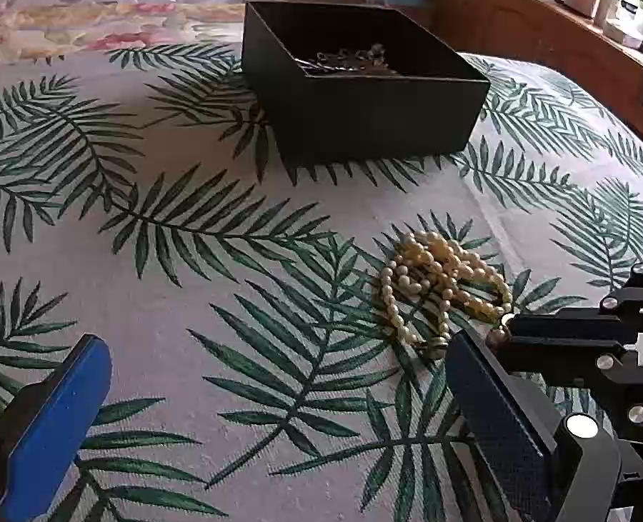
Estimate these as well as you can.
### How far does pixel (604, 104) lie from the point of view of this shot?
Seen from the camera, pixel (604, 104) lies at a depth of 1153 mm.

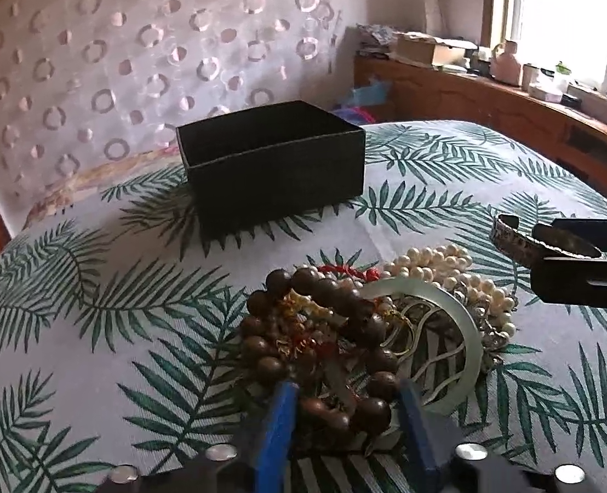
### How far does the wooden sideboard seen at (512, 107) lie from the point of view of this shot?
Seen from the camera, the wooden sideboard seen at (512, 107) lies at a depth of 1147 mm.

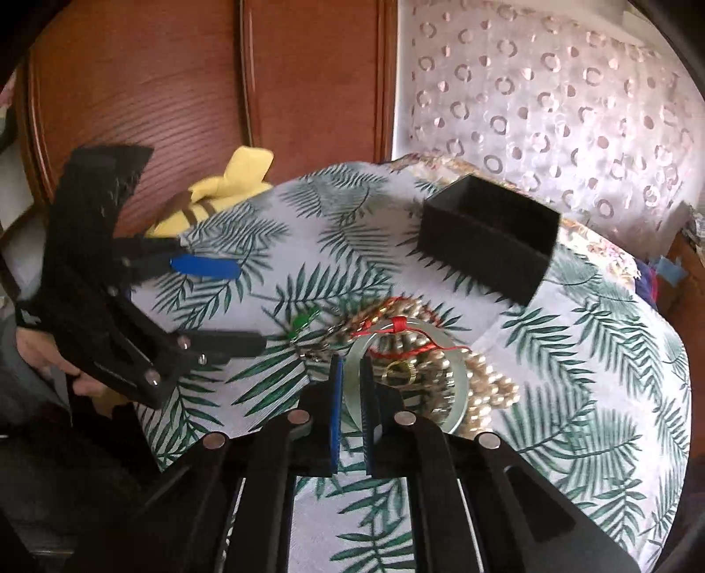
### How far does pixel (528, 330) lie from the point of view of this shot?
Seen from the camera, pixel (528, 330) lies at a depth of 195 mm.

